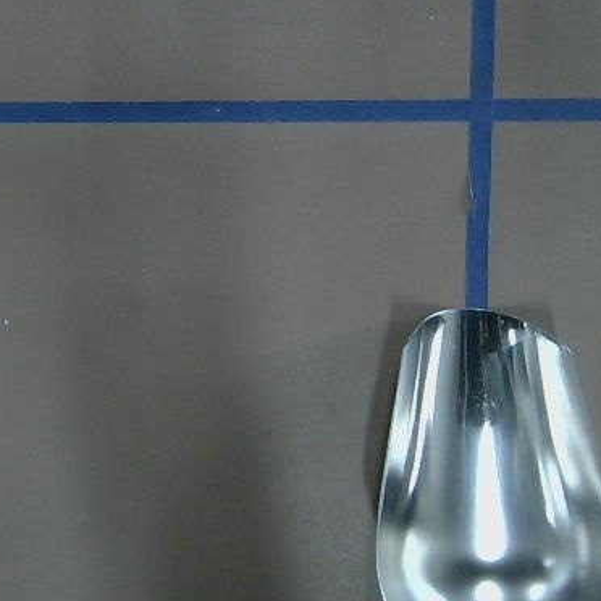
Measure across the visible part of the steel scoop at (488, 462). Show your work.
True span: about 8.9 cm
Opposite edges: (386, 462), (596, 462)
Span in pixels = 596 - 386 = 210 px
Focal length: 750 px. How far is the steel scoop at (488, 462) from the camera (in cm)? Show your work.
Distance = focal length * true span / span in pixels = 750 * 8.9 / 210 = 31.8 cm
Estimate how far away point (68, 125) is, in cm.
35.6
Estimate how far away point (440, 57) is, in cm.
33.6
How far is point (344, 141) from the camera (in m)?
0.342
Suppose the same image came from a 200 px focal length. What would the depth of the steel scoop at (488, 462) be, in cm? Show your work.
Distance = focal length * true span / span in pixels = 200 * 8.9 / 210 = 8.5 cm
